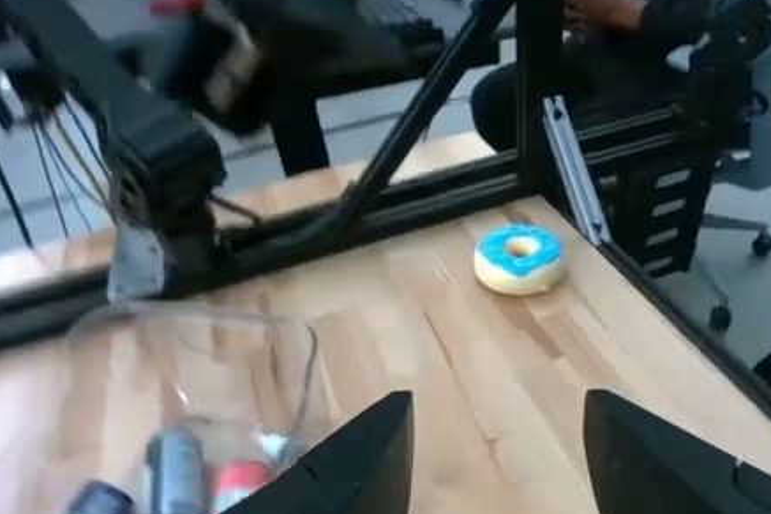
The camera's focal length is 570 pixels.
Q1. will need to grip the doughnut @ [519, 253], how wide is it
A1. Approximately 3.0 inches

